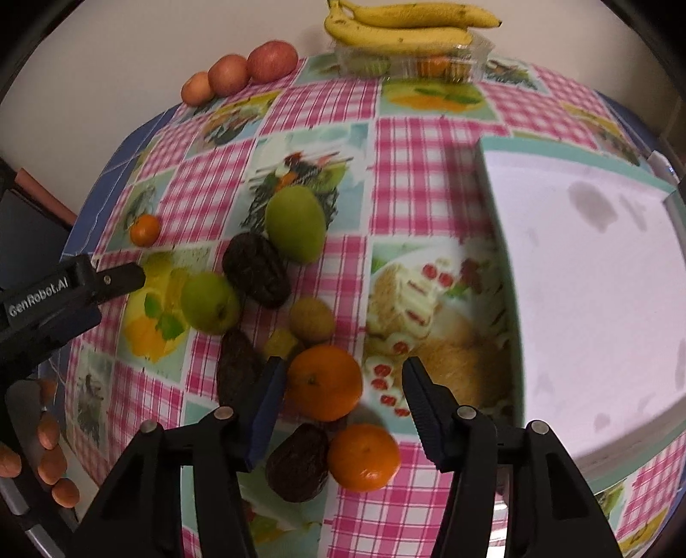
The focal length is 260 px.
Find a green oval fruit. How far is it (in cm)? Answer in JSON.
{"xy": [296, 223], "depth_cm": 14.7}
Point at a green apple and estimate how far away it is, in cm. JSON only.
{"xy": [210, 302], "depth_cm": 14.4}
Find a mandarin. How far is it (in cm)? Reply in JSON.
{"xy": [324, 381], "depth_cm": 11.6}
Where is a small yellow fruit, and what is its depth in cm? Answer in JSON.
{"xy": [310, 320], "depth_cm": 13.8}
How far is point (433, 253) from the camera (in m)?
0.156
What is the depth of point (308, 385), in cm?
11.7
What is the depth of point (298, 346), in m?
0.140
